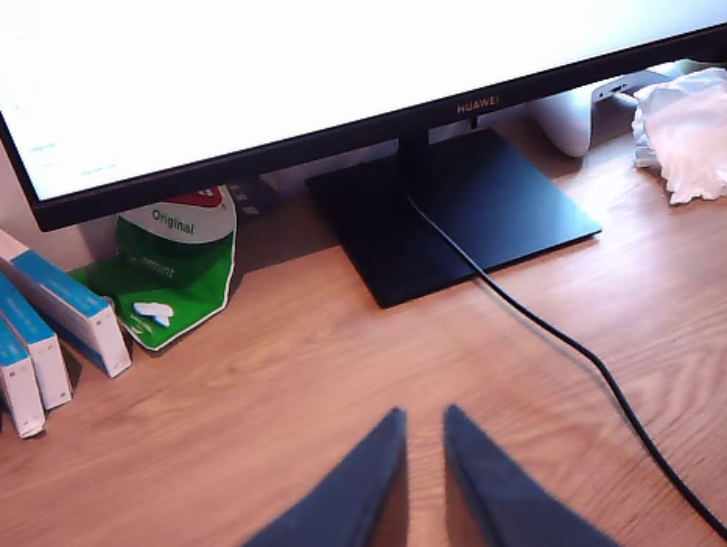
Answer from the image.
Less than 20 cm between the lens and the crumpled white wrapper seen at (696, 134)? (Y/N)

N

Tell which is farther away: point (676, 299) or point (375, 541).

point (676, 299)

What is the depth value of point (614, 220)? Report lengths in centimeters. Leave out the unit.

54.6

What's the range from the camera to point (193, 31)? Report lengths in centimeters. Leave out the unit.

39.7

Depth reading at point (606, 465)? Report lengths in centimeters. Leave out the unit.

37.7

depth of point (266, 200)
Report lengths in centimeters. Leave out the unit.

61.2

